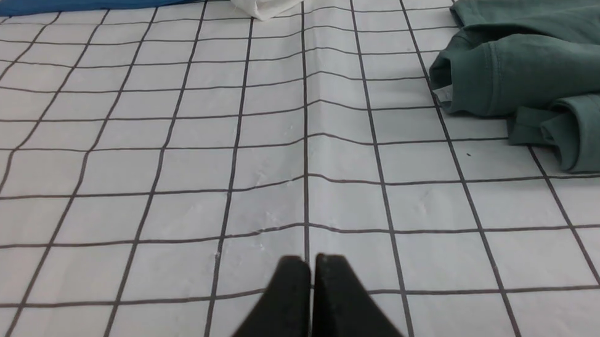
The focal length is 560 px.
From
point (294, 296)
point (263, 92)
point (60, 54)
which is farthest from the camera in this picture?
point (60, 54)

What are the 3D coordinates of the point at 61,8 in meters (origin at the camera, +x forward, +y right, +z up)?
(0.547, -0.234, 0.157)

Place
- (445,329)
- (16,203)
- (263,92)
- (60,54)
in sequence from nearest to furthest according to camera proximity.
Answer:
(445,329) → (16,203) → (263,92) → (60,54)

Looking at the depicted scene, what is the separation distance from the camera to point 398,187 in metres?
0.328

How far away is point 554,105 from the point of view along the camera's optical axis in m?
0.333

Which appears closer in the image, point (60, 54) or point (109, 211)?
point (109, 211)

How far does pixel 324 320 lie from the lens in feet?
0.311

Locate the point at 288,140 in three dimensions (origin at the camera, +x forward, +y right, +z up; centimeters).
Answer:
(36.9, -0.8, 1.9)

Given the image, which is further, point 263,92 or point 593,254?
point 263,92

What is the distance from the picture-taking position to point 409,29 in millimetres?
482

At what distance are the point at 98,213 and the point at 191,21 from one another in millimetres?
252

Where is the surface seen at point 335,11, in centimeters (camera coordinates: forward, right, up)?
(50.9, 3.3, 14.5)

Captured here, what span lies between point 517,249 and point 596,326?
0.167ft

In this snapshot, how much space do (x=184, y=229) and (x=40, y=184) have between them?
10.5cm

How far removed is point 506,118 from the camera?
1.228 feet

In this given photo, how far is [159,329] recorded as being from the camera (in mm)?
263

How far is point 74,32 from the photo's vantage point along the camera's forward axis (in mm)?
508

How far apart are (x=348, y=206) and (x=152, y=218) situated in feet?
0.370

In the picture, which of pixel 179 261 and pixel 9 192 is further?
pixel 9 192

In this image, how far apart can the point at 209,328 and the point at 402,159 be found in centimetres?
15.8

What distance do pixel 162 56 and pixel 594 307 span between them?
0.363 metres

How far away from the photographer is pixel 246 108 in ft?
1.321

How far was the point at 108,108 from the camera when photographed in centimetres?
40.9
